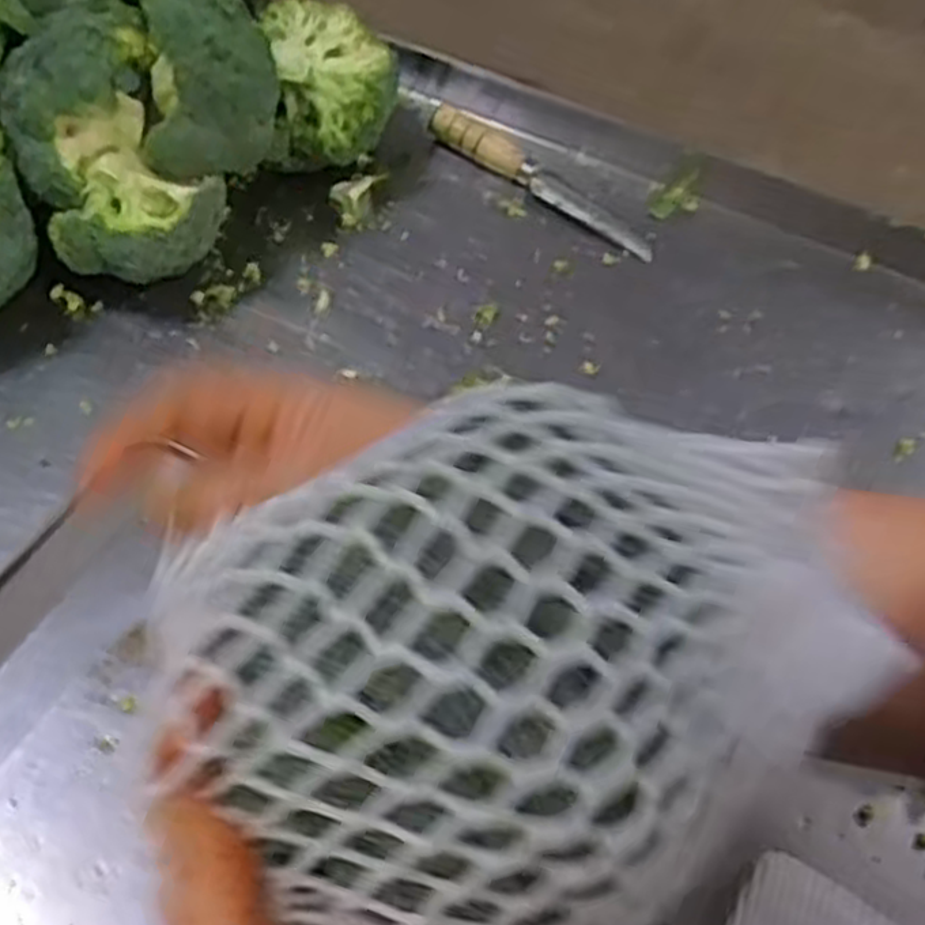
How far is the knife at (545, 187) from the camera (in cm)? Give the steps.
Opposite edges: (430, 116), (649, 247)
Actual size across the line of sight ≈ 19.3 cm
Size in pixels = √((649 - 430)² + (247 - 116)²) = 255 px
Focal length ≈ 990 px
Distance = focal length × actual size / size in pixels = 990 × 19.3 / 255 = 74.9 cm
